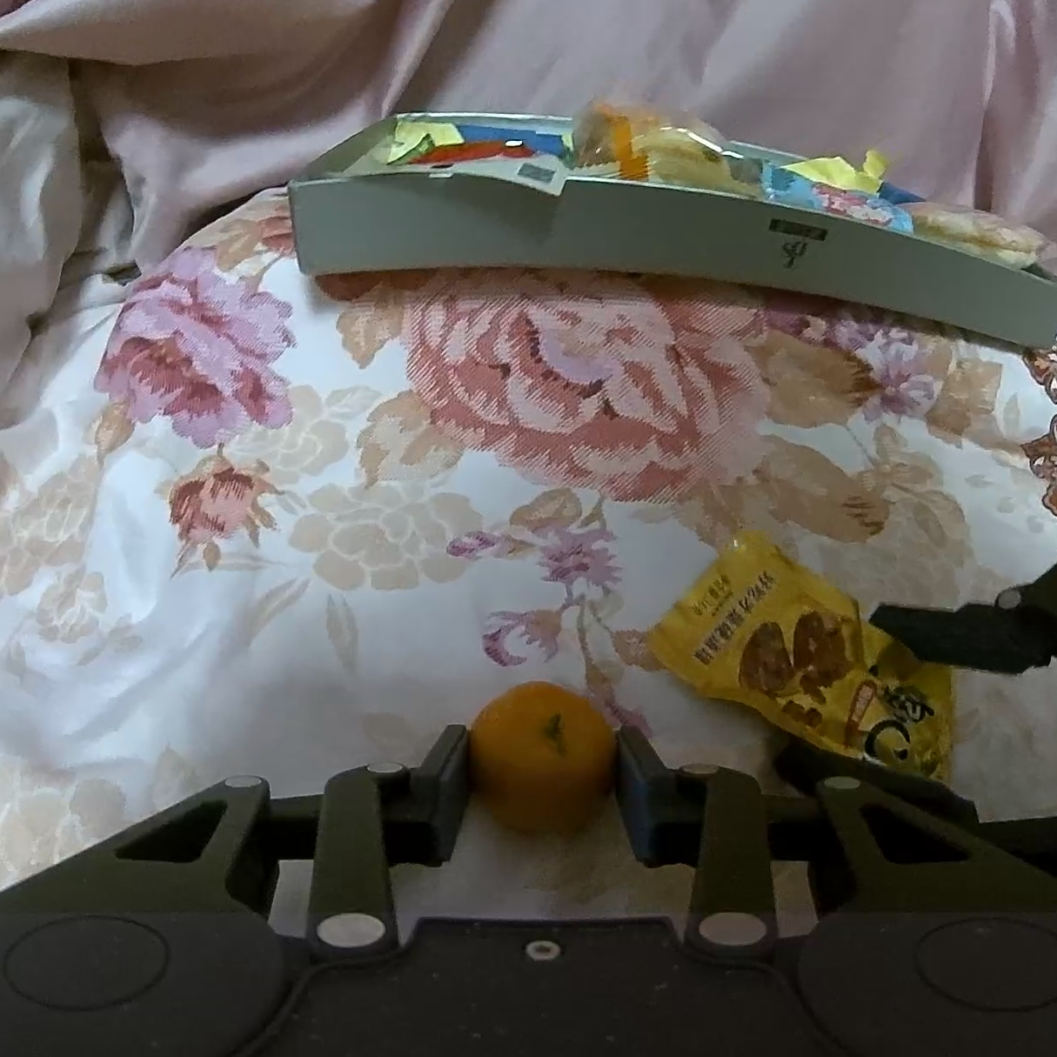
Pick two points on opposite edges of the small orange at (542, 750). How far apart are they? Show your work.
True size ≈ 3.4 cm
Edge pixels: (542, 681), (542, 834)
Size in the image = 834 - 681 = 153 px
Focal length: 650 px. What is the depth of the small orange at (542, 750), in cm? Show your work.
Depth = focal length · true size / size in the image = 650 · 3.4 / 153 = 14.4 cm
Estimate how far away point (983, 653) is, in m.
0.147
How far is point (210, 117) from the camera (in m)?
0.273
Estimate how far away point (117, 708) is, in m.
0.155
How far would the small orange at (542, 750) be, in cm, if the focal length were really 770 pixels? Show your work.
Depth = focal length · true size / size in the image = 770 · 3.4 / 153 = 17.1 cm
